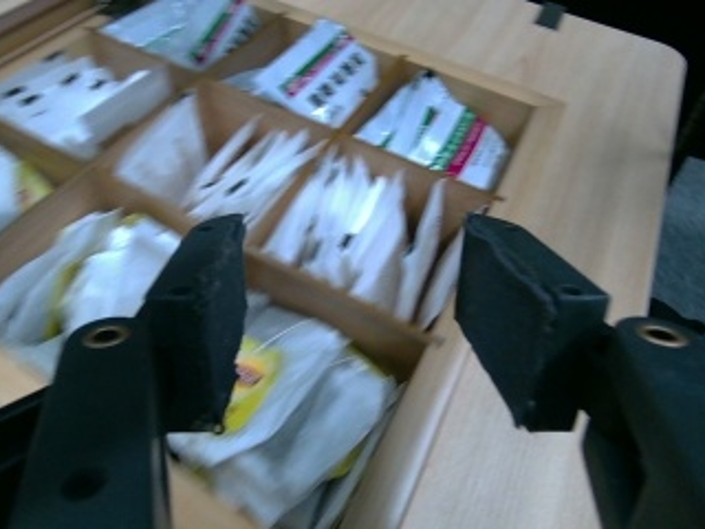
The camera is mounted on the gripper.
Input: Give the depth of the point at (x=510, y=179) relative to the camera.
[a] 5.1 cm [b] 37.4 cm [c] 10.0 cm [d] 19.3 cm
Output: d
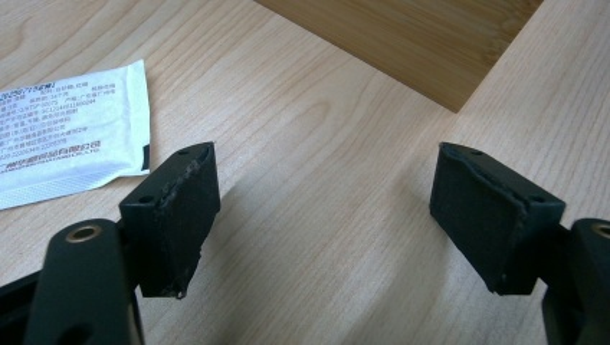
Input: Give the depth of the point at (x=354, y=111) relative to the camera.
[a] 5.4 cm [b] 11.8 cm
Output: b
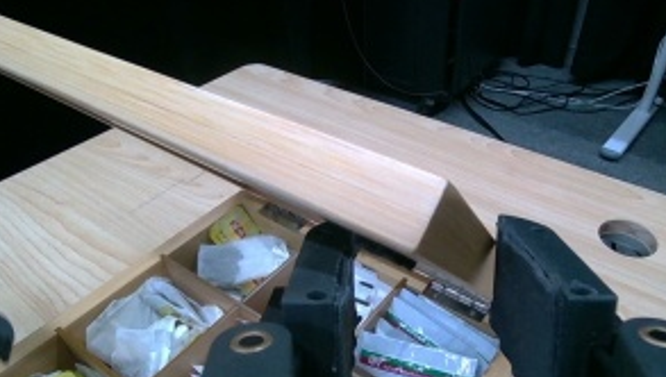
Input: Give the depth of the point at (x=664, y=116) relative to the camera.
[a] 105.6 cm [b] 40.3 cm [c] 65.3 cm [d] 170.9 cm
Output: d
